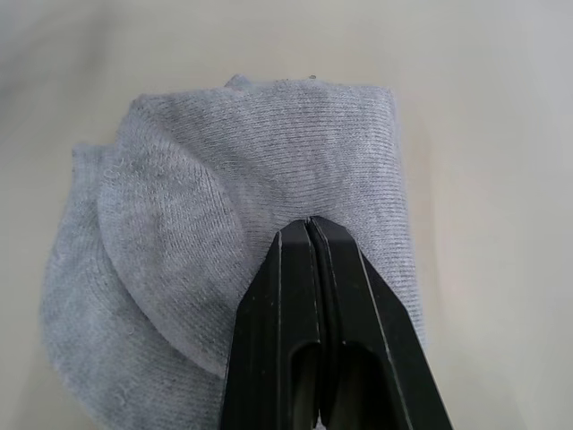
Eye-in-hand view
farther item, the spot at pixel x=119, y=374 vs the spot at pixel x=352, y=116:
spot at pixel x=352, y=116
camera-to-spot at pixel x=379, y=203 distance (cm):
10.2
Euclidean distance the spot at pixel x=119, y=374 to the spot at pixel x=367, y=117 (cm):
9.4
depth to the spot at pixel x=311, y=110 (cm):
10.3
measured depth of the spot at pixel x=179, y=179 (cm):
9.4
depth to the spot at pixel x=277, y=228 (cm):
9.6
